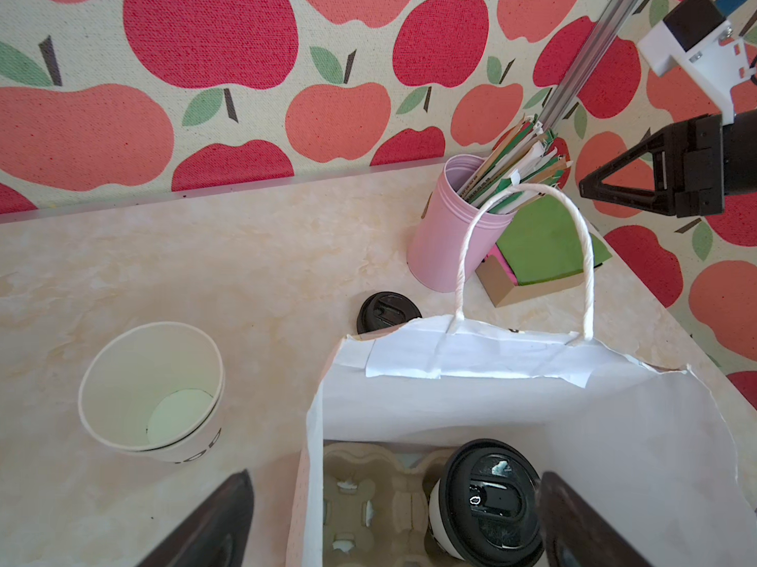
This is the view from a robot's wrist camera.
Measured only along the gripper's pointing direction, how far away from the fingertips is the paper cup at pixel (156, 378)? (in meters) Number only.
0.182

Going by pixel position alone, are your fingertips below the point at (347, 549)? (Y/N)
N

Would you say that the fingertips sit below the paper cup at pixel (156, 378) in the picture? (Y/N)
Y

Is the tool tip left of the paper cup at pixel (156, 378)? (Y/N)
N

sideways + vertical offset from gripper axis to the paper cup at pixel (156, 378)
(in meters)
0.214 to the left and 0.117 down

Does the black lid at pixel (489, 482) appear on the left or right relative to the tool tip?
right

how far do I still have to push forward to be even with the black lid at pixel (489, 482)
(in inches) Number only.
4.4

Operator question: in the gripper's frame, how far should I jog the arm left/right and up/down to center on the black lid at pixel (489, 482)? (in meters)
0.073 to the right and 0.155 down

